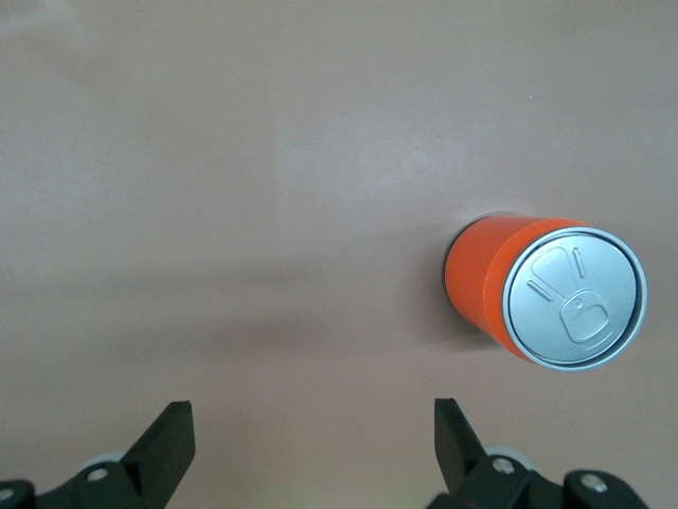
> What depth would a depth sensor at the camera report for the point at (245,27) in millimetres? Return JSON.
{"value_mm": 603}
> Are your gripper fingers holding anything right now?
No, they're empty.
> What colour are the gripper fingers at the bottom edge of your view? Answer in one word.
Black
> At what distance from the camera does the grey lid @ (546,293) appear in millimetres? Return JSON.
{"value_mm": 461}
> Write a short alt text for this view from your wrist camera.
An orange can with a silver top stands on a plain greyish surface near a black two-fingered gripper.
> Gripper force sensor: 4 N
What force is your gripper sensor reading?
It reads 4 N.
